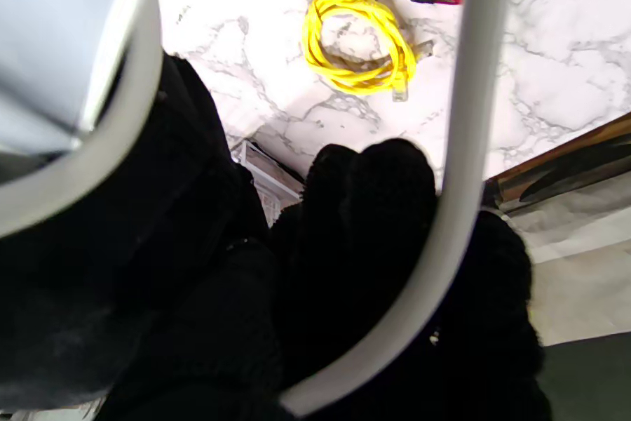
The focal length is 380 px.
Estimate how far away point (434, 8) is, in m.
0.296
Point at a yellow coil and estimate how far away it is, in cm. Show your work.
Position in the image: (343, 1)
Opposite edges: (303, 40), (406, 42)
Apparent size = sqrt((406 - 303)^2 + (42 - 40)^2) = 103 px
Actual size: about 8.0 cm
Depth = focal length * actual size / apparent size = 380 * 8.0 / 103 = 29.5 cm
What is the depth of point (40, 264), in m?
0.076
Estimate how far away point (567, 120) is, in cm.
39.7
